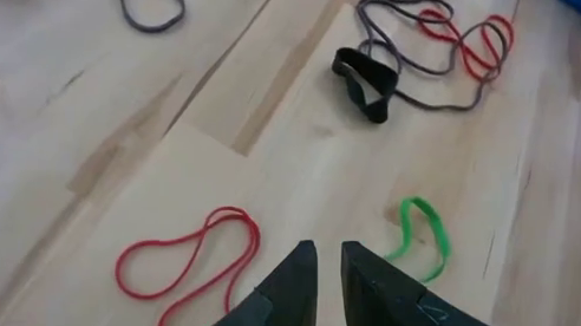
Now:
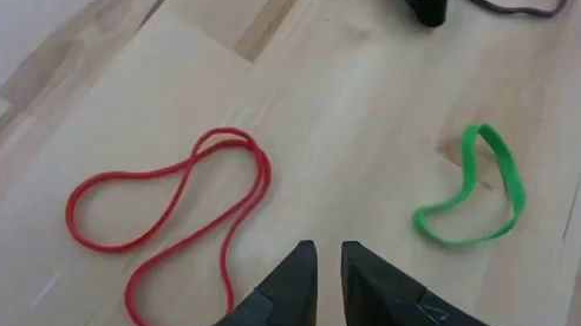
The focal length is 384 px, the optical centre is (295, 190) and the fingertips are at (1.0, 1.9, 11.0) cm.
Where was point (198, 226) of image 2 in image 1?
[209, 278]
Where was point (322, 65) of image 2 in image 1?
[296, 156]
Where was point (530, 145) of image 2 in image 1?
[455, 212]
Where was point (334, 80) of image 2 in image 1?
[305, 167]
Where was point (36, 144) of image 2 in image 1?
[94, 221]
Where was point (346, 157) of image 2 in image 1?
[315, 224]
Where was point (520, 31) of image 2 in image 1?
[445, 122]
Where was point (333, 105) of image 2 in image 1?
[304, 185]
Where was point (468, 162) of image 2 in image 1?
[405, 223]
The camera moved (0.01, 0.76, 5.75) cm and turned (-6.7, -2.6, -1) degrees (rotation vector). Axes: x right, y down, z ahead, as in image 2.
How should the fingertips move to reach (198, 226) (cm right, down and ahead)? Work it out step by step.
Same point in image 1: (209, 278)
Lens distortion: small
With the camera's turn undone = (209, 278) rotated by (6.7, 2.6, 1) degrees = (228, 230)
Shift in x = 228 - 198 = 30 px
Pixels from centre = 228 - 295 = -67 px
Depth = (focal length * move right - pixels from centre * move ahead) / shift = (384 * 0.01 - (-67) * 5.75) / 30 = (3.84 - (-385.25)) / 30 = 389.09 / 30 = 13.0 cm
Right of the camera = (x - centre x) * depth / focal length = (198 - 295) * 13.0 / 384 = -3.3 cm
Down from the camera = (y - centre y) * depth / focal length = (226 - 190) * 13.0 / 384 = 1.2 cm
From the fingertips = (right, down, depth) - fingertips = (-3.3, 1.2, 13.0) - (1.0, 1.9, 11.0) = (-4.3, -0.7, 2.0) cm
Between the fingers? no
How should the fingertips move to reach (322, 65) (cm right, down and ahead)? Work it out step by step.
Same point in image 1: (296, 156)
Lens distortion: small
With the camera's turn undone = (296, 156) rotated by (6.7, 2.6, 1) degrees = (315, 110)
Shift in y = 110 - 65 = 45 px
Pixels from centre = 110 - 190 = -80 px
Depth = (focal length * move down - pixels from centre * move ahead) / shift = (384 * 0.76 - (-80) * 5.75) / 45 = (291.84 - (-460)) / 45 = 751.84 / 45 = 16.7 cm
Right of the camera = (x - centre x) * depth / focal length = (322 - 295) * 16.7 / 384 = 1.2 cm
Down from the camera = (y - centre y) * depth / focal length = (65 - 190) * 16.7 / 384 = -5.4 cm
From the fingertips = (right, down, depth) - fingertips = (1.2, -5.4, 16.7) - (1.0, 1.9, 11.0) = (0.2, -7.3, 5.7) cm
Between the fingers? no
